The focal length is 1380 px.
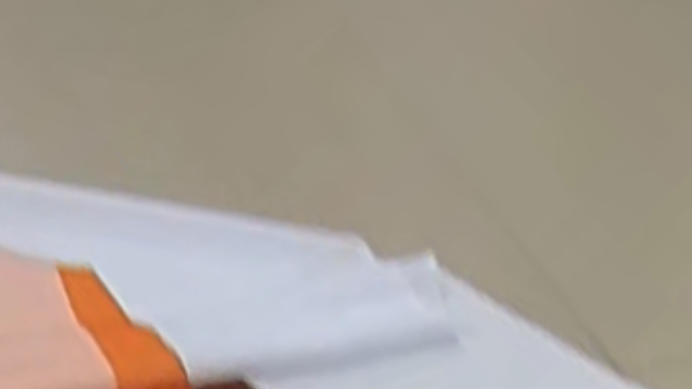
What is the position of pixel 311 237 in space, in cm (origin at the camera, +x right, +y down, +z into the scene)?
(-1.7, 2.1, 67.1)

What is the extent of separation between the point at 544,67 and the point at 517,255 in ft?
1.039

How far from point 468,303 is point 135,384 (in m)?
0.167

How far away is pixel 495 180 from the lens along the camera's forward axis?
2314mm

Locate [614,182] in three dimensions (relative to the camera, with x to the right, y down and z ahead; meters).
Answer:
(0.405, -0.019, 2.155)

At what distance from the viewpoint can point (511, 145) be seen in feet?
7.557

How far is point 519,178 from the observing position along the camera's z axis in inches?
90.73

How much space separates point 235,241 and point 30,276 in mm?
101

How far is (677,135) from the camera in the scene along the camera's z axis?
2107mm

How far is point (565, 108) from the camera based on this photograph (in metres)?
2.202

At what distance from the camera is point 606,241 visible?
2206mm

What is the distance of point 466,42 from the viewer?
2.259m

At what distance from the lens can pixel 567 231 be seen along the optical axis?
223.4cm

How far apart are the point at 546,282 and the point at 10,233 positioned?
1697 mm

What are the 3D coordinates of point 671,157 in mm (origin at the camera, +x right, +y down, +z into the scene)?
(480, -57, 2114)

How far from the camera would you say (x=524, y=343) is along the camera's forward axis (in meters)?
0.651
